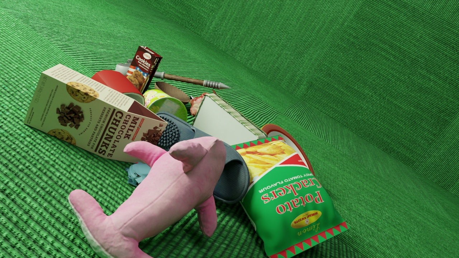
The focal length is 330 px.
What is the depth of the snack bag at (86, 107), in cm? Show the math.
Edge pixels: (35, 89), (157, 142)
Physical span across the view: about 23.1 cm
Span in pixels = sqrt((157 - 35)^2 + (142 - 89)^2) = 133 px
Distance = focal length * physical span / span in pixels = 330 * 23.1 / 133 = 57.3 cm
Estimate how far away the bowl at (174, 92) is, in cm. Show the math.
Edge pixels: (155, 82), (189, 100)
Physical span across the view: about 11.7 cm
Span in pixels = sqrt((189 - 155)^2 + (100 - 82)^2) = 38 px
Distance = focal length * physical span / span in pixels = 330 * 11.7 / 38 = 101.6 cm
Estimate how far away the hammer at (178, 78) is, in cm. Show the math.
Edge pixels: (124, 63), (222, 89)
Physical span across the view: about 29.6 cm
Span in pixels = sqrt((222 - 124)^2 + (89 - 63)^2) = 101 px
Distance = focal length * physical span / span in pixels = 330 * 29.6 / 101 = 96.7 cm
